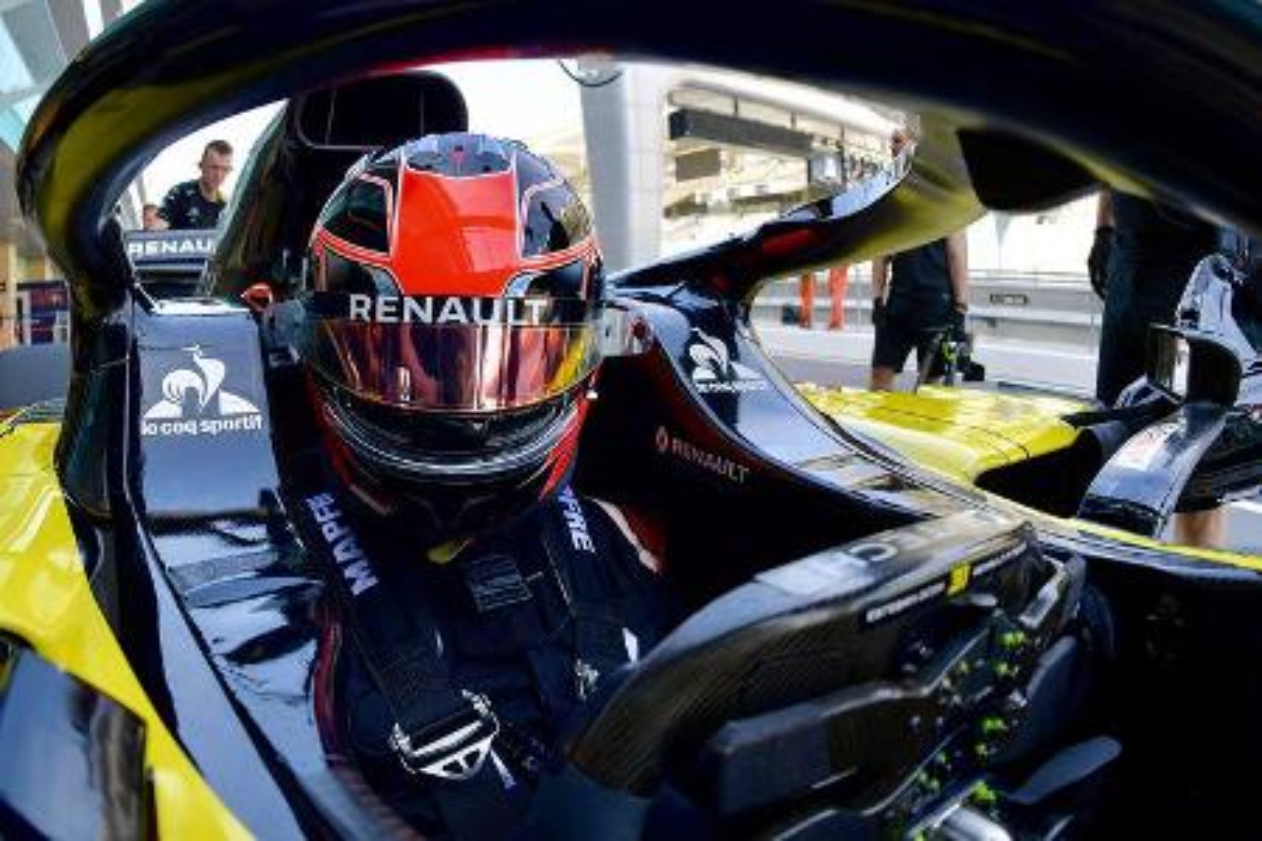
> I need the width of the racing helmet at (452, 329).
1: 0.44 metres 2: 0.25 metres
2: 0.25 metres
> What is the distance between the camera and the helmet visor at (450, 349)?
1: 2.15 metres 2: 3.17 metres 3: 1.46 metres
3: 1.46 metres
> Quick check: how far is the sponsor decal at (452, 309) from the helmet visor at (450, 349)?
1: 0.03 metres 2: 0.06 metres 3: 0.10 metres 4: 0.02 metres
1: 0.03 metres
